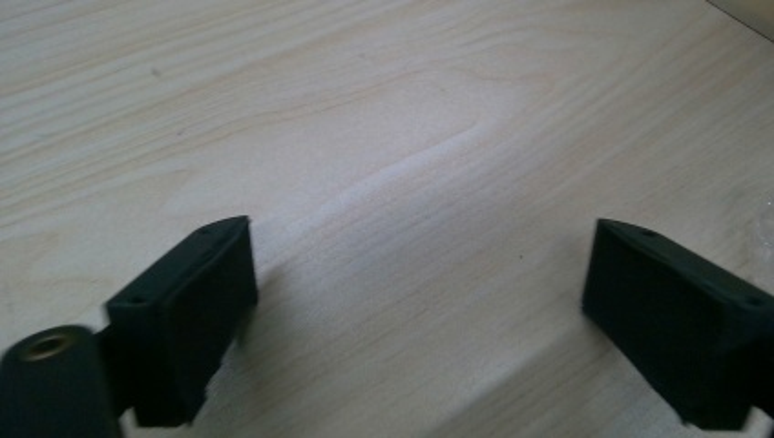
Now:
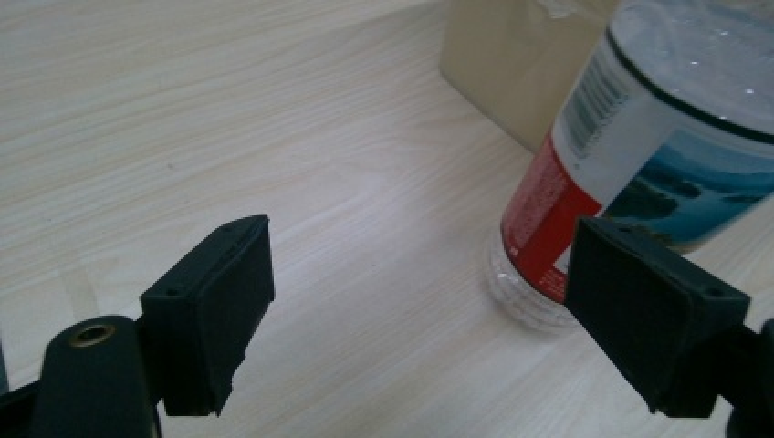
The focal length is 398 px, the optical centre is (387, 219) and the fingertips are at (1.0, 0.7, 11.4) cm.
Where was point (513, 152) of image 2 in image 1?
[752, 50]
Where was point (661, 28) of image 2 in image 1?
out of view
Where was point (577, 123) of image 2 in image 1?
out of view
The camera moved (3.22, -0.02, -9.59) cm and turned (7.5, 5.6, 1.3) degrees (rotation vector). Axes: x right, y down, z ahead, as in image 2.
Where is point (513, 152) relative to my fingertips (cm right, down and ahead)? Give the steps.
Match in image 1: (752, 50)
Lens distortion: small
With the camera's turn undone = (752, 50) rotated by (-7.5, -5.6, -1.3) degrees = (670, 112)
Parallax in x = 670 - 513 = 157 px
Pixels from centre = 670 - 387 = 283 px
Depth = (focal length * move right - pixels from centre * move ahead) / parallax = (398 * 3.22 - 283 * (-9.59)) / 157 = (1281.56 - (-2713.97)) / 157 = 3995.53 / 157 = 25.4 cm
Right of the camera = (x - centre x) * depth / focal length = (513 - 387) * 25.4 / 398 = 8.0 cm
Down from the camera = (y - centre y) * depth / focal length = (152 - 219) * 25.4 / 398 = -4.3 cm
Offset = (right, down, depth) - fingertips = (8.0, -4.3, 25.4) - (1.0, 0.7, 11.4) = (7.0, -5.0, 14.0) cm
Between the fingers? no
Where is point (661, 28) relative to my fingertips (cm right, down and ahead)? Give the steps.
Match in image 1: out of view, so can't triangulate
Depth: about 10.2 cm
Right of the camera = (x - centre x) * depth / focal length = (661 - 387) * 10.2 / 398 = 7.0 cm
Down from the camera = (y - centre y) * depth / focal length = (28 - 219) * 10.2 / 398 = -4.9 cm
Offset = (right, down, depth) - fingertips = (7.0, -4.9, 10.2) - (1.0, 0.7, 11.4) = (6.0, -5.6, -1.2) cm
Between the fingers? no
